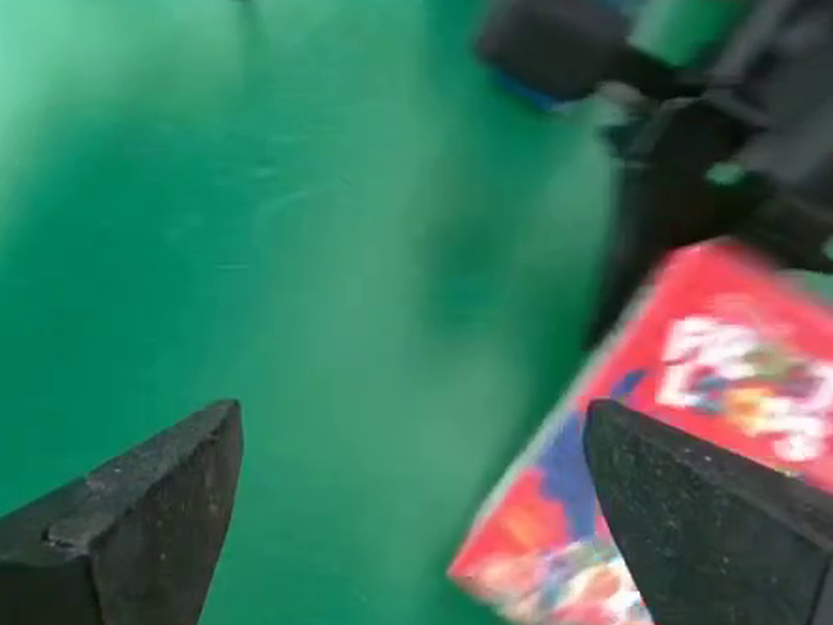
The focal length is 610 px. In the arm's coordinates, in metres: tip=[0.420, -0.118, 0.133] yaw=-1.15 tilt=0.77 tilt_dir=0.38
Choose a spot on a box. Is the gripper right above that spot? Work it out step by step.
Box: pixel (732, 357)
Going straight down, the gripper lands at: (377, 511)
Error right in the image ≈ 0.093 m
Error up in the image ≈ 0.030 m
Image right, in the arm's axes = (cos(yaw), sin(yaw)) = (cos(-1.15), sin(-1.15)) = (0.408, -0.913)
Image up, in the arm's axes = (-sin(yaw), cos(yaw)) = (0.913, 0.408)
Move = error right · image right + error up · image up = 0.093 · (0.408, -0.913) + 0.030 · (0.913, 0.408) = (0.065, -0.073) m
Goal = tip + move = (0.420, -0.118) + (0.065, -0.073) = (0.485, -0.191) m
Distance to move = √(0.065² + (-0.073)²) = 0.098 m
Lined up (within 0.02 m)? 0.098 ≥ 0.02, so no
